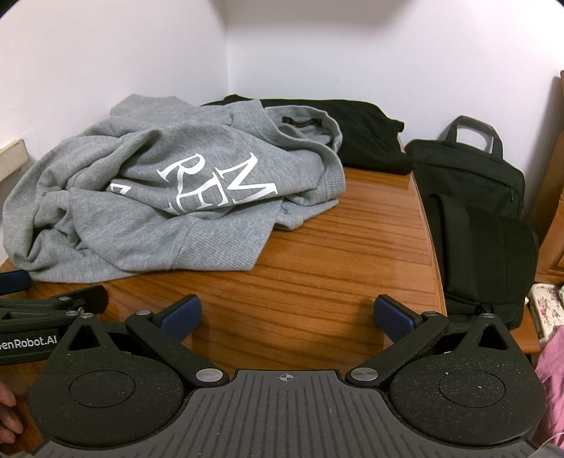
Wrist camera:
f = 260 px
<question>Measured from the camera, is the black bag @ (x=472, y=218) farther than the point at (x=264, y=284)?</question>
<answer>yes</answer>
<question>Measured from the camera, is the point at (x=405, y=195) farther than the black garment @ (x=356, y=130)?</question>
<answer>no</answer>
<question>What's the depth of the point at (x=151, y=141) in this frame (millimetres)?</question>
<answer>Estimated at 188 millimetres.</answer>
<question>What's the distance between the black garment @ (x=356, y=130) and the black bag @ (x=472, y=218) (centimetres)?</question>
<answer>About 32.0 centimetres apart.</answer>
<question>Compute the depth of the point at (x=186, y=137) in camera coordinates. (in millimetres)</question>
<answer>196 millimetres or so.</answer>
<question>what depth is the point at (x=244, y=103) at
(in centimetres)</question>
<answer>27.7 centimetres from the camera.</answer>
